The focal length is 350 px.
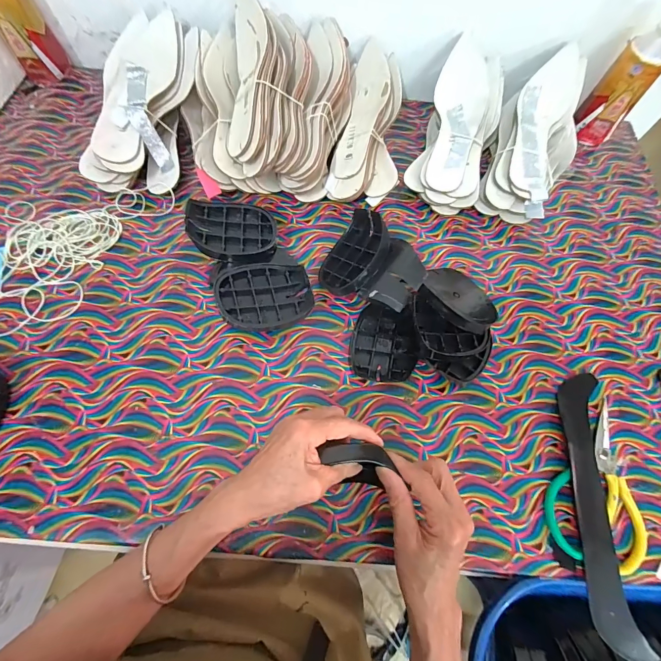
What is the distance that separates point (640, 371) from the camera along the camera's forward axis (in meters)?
0.47

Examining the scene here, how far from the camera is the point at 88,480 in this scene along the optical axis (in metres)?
0.38

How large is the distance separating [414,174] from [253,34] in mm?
311

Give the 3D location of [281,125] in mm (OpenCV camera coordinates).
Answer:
(-68, -284, 480)

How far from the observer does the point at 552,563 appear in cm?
37.6

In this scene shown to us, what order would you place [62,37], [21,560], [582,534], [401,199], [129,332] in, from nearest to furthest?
[582,534], [129,332], [401,199], [62,37], [21,560]

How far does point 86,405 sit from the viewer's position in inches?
16.17

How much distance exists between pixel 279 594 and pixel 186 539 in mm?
207

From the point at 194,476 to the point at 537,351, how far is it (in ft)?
1.52

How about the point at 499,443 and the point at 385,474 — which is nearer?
the point at 385,474

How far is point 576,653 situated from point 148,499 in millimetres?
499

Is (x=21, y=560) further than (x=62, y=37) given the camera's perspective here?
Yes

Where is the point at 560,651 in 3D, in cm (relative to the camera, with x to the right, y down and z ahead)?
(25.6, 35.8, 38.5)

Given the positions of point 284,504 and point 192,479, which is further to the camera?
point 192,479

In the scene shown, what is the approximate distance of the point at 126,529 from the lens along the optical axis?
365 mm

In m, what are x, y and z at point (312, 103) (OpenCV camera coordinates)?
(-0.028, -0.349, 0.532)

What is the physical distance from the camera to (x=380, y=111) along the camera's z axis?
0.56 m

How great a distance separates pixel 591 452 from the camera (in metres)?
0.41

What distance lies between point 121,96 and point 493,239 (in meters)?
0.62

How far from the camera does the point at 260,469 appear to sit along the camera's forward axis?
298mm

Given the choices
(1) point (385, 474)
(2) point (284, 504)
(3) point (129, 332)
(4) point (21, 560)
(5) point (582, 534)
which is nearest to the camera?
(2) point (284, 504)

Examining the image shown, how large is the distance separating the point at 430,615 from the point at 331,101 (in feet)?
2.11

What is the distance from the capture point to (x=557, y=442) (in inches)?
16.83
